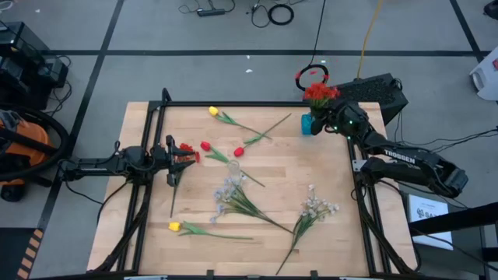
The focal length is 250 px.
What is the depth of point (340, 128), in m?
0.877
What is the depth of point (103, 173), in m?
0.913
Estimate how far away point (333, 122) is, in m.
0.892
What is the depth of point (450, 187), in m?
0.673
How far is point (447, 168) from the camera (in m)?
0.716
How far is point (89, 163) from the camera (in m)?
0.861
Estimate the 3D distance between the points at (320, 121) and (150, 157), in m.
0.609
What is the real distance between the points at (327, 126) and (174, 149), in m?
0.563
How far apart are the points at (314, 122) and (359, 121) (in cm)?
15.0
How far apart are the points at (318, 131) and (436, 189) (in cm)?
38.6
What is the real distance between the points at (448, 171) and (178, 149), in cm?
84.1
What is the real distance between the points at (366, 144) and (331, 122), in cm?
14.3
